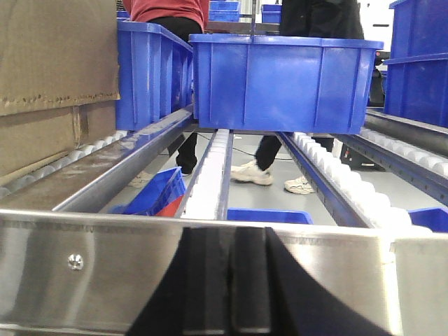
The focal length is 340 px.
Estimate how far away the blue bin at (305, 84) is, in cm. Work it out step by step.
True size ≈ 33.1 cm
Endpoints: (195, 80), (369, 87)
Size in pixels = √((369 − 195)² + (87 − 80)²) = 174 px
Distance from the camera = focal length × true size / size in pixels = 340 × 33.1 / 174 = 64.7 cm
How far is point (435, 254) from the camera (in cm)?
18.6
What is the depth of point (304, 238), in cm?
19.3
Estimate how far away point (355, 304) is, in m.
0.18
